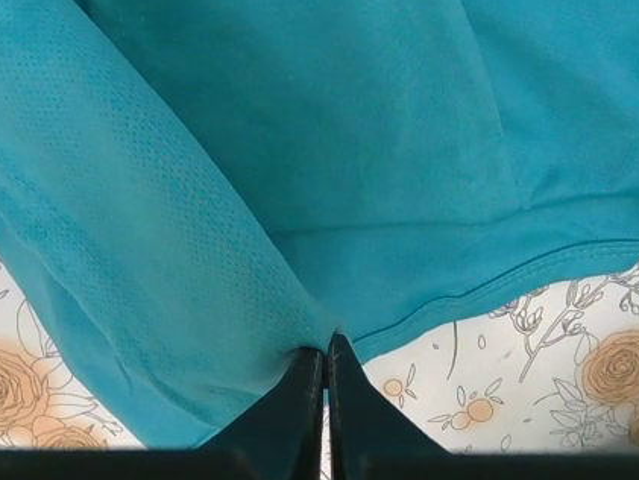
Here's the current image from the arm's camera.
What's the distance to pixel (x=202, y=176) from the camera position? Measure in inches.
About 5.7 in.
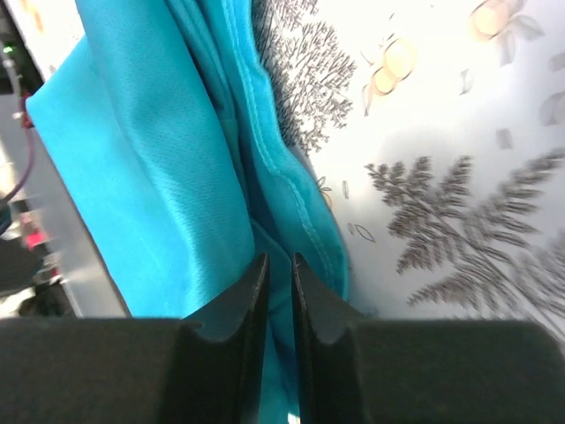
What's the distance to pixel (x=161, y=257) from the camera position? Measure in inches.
About 7.7 in.
